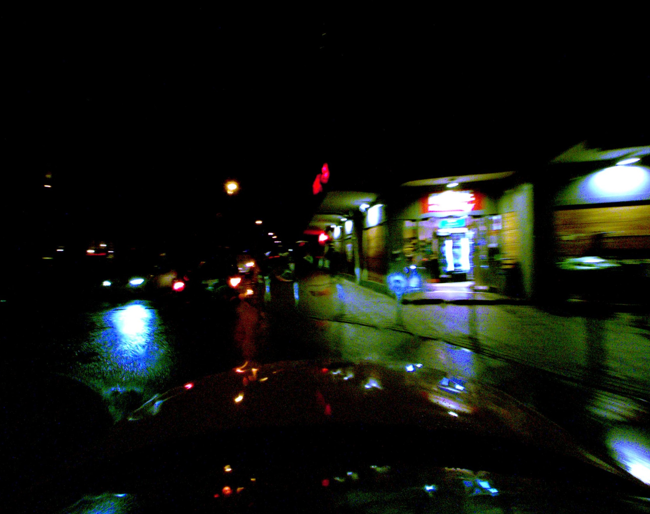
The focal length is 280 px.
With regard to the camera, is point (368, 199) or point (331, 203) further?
point (331, 203)

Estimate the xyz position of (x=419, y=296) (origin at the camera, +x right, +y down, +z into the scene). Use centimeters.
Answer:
(293, 119, 867)

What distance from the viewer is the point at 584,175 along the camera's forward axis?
6713mm

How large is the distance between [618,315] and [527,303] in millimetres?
1607

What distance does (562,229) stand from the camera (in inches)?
272

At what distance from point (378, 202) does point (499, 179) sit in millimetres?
3723

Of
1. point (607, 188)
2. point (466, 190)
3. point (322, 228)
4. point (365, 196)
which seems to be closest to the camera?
point (607, 188)

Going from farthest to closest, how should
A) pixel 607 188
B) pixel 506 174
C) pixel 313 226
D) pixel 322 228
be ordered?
pixel 322 228 → pixel 313 226 → pixel 506 174 → pixel 607 188

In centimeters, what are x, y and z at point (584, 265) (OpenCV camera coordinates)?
(573, 17, 615)

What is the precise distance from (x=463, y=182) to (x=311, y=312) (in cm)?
596

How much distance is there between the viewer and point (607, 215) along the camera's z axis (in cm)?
664

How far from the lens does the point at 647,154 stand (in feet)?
20.7

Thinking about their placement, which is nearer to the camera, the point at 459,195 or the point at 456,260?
the point at 459,195

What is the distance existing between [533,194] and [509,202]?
899 mm

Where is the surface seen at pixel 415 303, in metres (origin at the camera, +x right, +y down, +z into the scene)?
(2.57, 1.28, 7.90)

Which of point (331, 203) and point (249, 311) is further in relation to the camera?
point (331, 203)

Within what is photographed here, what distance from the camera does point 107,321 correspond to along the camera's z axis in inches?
284

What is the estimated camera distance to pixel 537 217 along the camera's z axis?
700 cm

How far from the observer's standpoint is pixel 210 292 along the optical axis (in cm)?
790

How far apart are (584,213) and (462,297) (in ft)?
11.3

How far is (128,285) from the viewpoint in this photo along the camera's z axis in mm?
12449

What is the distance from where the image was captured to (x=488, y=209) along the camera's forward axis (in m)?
8.29

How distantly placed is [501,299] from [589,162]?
383 centimetres
